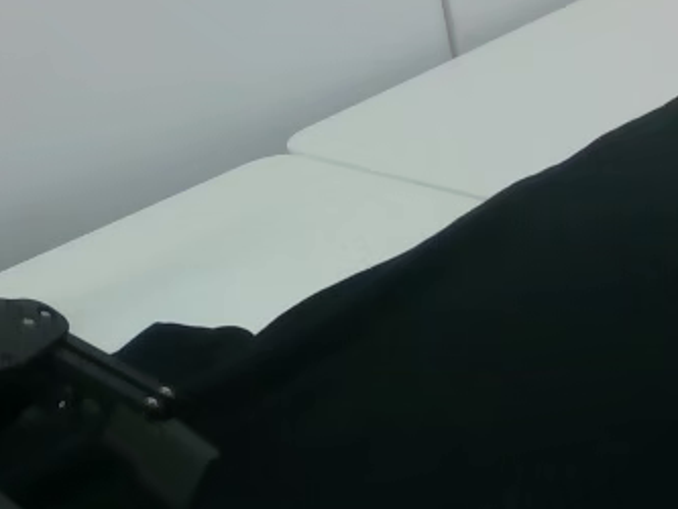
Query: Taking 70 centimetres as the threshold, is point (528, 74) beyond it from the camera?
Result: yes
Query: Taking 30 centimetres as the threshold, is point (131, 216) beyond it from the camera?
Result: yes
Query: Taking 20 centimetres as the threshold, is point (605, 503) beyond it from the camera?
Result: yes
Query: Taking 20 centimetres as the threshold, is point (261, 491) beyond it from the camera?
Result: yes
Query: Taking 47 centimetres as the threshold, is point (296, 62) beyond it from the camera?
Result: yes
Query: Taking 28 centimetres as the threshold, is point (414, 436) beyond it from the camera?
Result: yes
